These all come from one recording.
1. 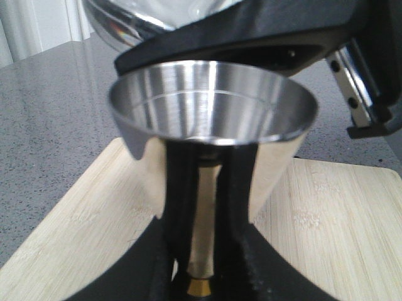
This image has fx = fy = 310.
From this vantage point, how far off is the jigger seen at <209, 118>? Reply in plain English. The jigger seen at <209, 118> sits about 10.0 centimetres away.
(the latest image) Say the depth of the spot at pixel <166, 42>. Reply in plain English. 9.2 centimetres from the camera.
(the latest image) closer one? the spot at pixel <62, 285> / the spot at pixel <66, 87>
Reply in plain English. That's the spot at pixel <62, 285>.
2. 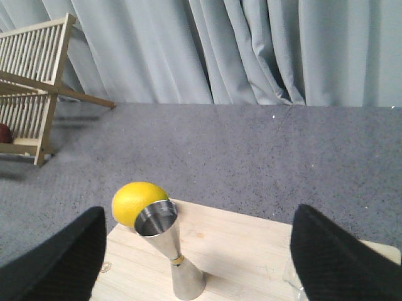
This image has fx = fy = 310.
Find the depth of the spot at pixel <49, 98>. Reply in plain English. Estimated at 76.7 centimetres.
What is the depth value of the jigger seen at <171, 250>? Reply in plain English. Estimated at 31.0 centimetres.
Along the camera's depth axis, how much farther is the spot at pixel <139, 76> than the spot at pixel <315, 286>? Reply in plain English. 75.9 centimetres.
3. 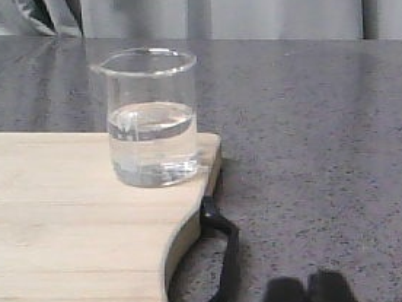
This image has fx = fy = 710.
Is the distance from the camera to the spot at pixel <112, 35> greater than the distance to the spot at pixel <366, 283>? yes
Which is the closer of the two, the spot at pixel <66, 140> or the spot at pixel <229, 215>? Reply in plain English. The spot at pixel <229, 215> is the nearer one.
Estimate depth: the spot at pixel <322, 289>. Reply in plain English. 10.6 centimetres from the camera.
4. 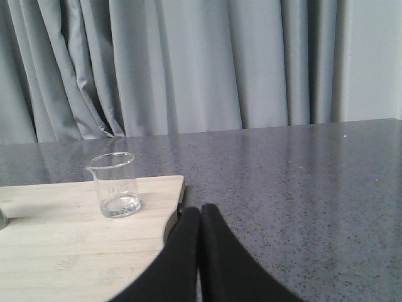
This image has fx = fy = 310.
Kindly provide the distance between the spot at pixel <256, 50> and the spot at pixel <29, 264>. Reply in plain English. It's about 59.9 centimetres.
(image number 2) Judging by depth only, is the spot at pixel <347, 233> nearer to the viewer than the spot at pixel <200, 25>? yes
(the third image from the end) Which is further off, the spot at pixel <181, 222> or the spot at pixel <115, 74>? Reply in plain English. Probably the spot at pixel <115, 74>.
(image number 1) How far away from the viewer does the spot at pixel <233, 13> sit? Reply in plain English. The depth is 9.2 centimetres.
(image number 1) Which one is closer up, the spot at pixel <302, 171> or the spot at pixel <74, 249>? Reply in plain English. The spot at pixel <74, 249> is closest.
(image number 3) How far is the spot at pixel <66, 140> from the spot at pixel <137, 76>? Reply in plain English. Roughly 10.6 centimetres.
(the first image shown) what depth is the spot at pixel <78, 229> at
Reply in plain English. About 21.8 centimetres from the camera.
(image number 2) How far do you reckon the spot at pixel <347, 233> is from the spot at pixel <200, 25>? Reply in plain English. Best guess: 62.7 centimetres.
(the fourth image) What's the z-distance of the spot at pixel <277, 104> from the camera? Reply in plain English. 72.7 centimetres from the camera.
